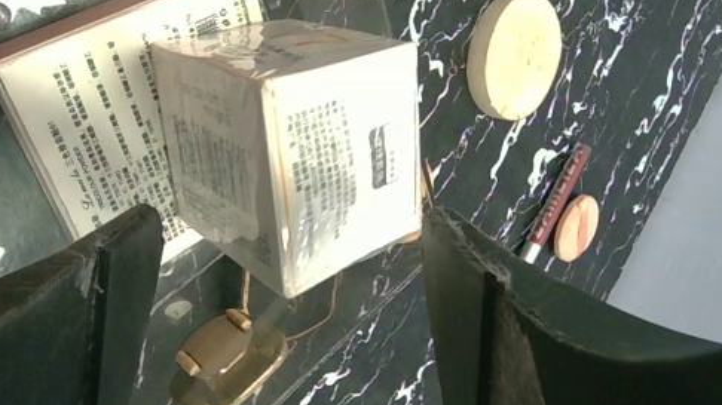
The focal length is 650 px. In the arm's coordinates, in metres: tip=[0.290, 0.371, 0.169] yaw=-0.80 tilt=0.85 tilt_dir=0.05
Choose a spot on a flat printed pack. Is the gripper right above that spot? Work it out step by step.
Flat printed pack: pixel (86, 100)
Going straight down, the gripper lands at: (153, 148)
Gap right in the image ≈ -0.019 m
Gap up in the image ≈ 0.017 m
Image right, in the arm's axes = (cos(yaw), sin(yaw)) = (cos(-0.80), sin(-0.80)) = (0.697, -0.717)
Image up, in the arm's axes = (-sin(yaw), cos(yaw)) = (0.717, 0.697)
Move = gap right · image right + gap up · image up = -0.019 · (0.697, -0.717) + 0.017 · (0.717, 0.697) = (-0.001, 0.025) m
Target = tip + move = (0.290, 0.371) + (-0.001, 0.025) = (0.289, 0.396) m
Length of the move = √((-0.001)² + 0.025²) = 0.025 m
Lined up (within 0.02 m)? 0.025 ≥ 0.02, so no
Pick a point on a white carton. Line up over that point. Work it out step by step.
White carton: pixel (299, 152)
Going straight down, the gripper lands at: (153, 148)
Gap right in the image ≈ 0.010 m
Gap up in the image ≈ 0.012 m
Image right, in the arm's axes = (cos(yaw), sin(yaw)) = (cos(-0.80), sin(-0.80)) = (0.697, -0.717)
Image up, in the arm's axes = (-sin(yaw), cos(yaw)) = (0.717, 0.697)
Move = gap right · image right + gap up · image up = 0.010 · (0.697, -0.717) + 0.012 · (0.717, 0.697) = (0.016, 0.001) m
Target = tip + move = (0.290, 0.371) + (0.016, 0.001) = (0.306, 0.372) m
Length of the move = √(0.016² + 0.001²) = 0.016 m
Already lined up (within 0.02 m)? 0.016 < 0.02, so yes
